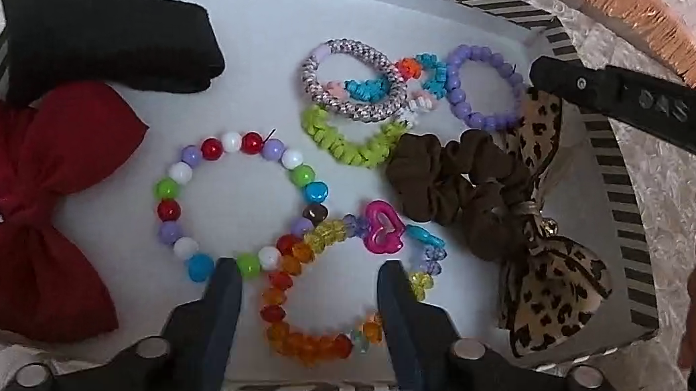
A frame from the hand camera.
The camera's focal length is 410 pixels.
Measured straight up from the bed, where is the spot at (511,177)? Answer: approximately 20 millimetres
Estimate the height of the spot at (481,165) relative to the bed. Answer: approximately 26 millimetres
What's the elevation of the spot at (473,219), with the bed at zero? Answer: approximately 19 millimetres
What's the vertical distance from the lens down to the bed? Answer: approximately 157 millimetres
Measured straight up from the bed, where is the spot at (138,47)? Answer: approximately 26 millimetres
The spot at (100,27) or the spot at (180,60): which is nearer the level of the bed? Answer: the spot at (180,60)
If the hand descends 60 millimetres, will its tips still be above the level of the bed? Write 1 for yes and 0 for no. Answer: 0
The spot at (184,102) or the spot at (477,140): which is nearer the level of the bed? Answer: the spot at (184,102)
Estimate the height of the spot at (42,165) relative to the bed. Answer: approximately 19 millimetres
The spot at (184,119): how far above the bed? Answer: approximately 0 millimetres
